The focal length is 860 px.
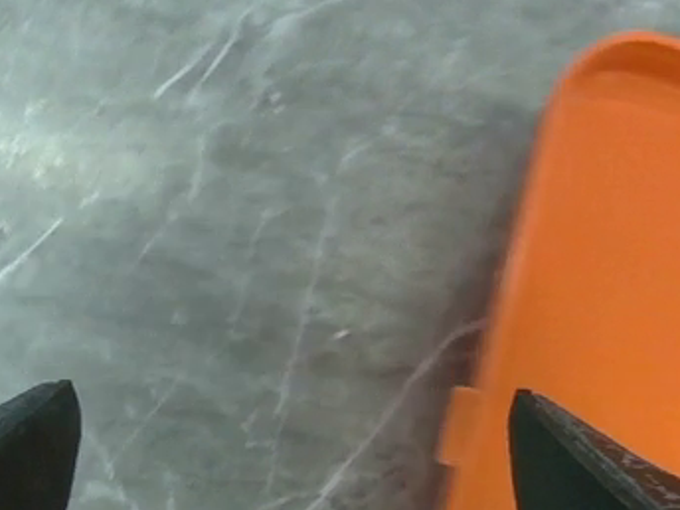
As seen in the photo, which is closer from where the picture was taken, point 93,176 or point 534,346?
point 534,346

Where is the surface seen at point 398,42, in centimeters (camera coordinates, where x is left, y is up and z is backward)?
(-2.0, 7.3, -30.0)

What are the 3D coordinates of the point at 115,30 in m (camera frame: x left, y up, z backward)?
(0.071, 0.071, -0.274)

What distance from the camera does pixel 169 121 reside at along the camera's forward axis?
0.279 m

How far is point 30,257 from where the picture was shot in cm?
26.9

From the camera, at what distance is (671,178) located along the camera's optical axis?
239 mm

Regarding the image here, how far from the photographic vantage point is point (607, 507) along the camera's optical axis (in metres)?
0.094

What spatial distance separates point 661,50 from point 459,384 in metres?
0.138

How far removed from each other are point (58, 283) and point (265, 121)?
0.086 metres

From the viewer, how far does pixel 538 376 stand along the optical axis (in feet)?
0.770

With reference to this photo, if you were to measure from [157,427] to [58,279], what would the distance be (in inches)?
2.31

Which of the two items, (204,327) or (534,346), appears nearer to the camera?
(534,346)

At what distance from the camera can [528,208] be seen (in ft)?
0.727

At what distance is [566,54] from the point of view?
31.8 cm

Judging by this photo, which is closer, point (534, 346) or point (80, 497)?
point (534, 346)

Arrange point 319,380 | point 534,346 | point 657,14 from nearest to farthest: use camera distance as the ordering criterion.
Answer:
point 534,346 < point 319,380 < point 657,14

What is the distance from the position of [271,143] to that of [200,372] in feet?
0.264

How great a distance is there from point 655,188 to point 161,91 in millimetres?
154

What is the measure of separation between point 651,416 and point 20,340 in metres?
0.193

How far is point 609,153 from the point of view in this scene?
0.236 meters

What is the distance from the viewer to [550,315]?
0.770 ft

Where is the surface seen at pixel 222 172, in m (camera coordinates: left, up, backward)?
(0.039, 0.027, -0.285)

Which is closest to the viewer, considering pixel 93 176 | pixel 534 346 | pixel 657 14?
pixel 534 346
